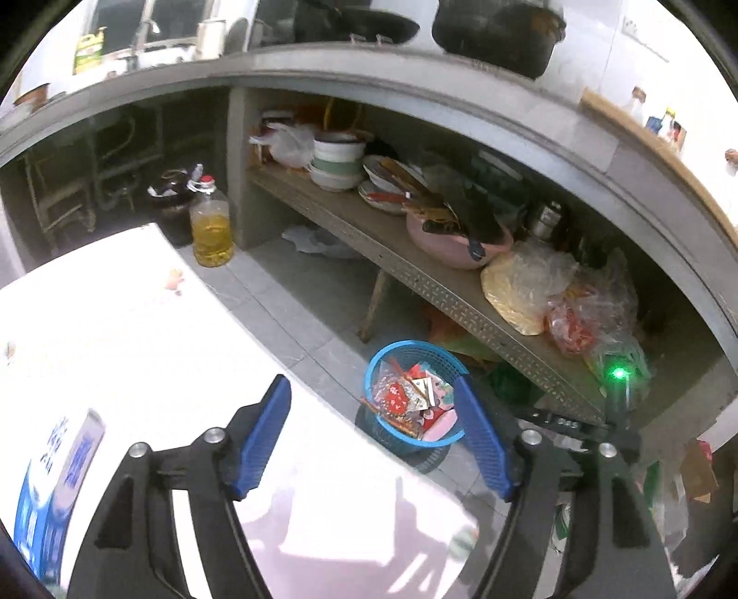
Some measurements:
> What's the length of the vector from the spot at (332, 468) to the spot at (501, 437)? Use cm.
~15.6 cm
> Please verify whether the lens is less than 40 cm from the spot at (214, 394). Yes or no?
Yes
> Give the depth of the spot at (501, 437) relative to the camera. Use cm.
~7.6 cm
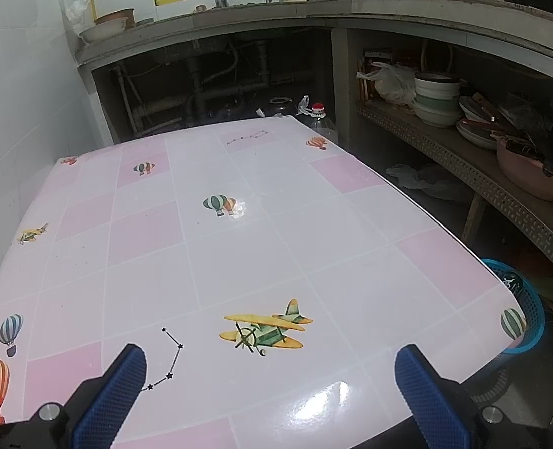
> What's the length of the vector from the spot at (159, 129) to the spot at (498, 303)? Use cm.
~172.9 cm
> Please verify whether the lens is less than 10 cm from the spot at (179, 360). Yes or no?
No
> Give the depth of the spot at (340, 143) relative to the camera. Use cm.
~129.7 cm
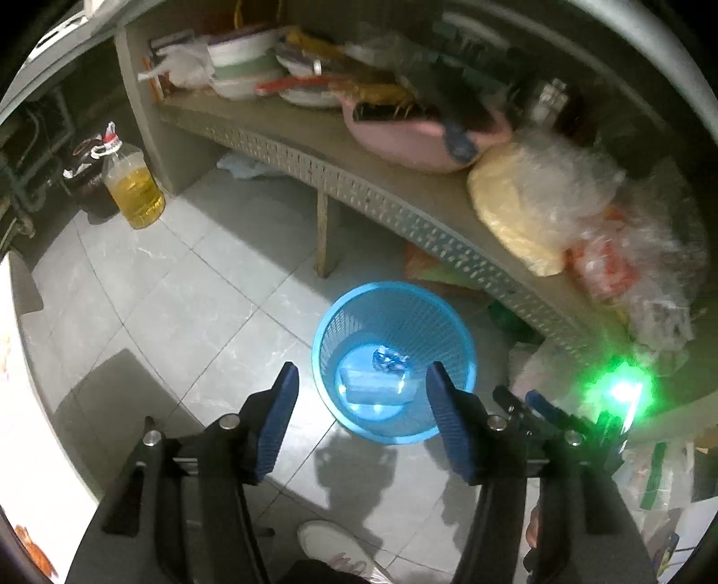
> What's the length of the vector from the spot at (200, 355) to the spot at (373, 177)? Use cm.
~53.3 cm
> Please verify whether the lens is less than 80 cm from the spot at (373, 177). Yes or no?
Yes
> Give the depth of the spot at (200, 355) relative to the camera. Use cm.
~56.0 cm
